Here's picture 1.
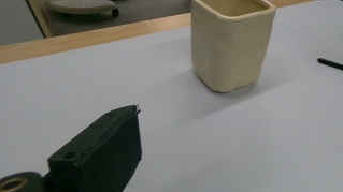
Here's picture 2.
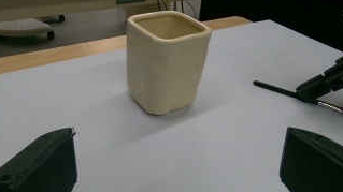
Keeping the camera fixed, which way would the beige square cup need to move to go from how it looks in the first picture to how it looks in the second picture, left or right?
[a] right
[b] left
b
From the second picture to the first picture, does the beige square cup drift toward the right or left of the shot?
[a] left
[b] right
b
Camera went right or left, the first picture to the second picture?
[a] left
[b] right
b
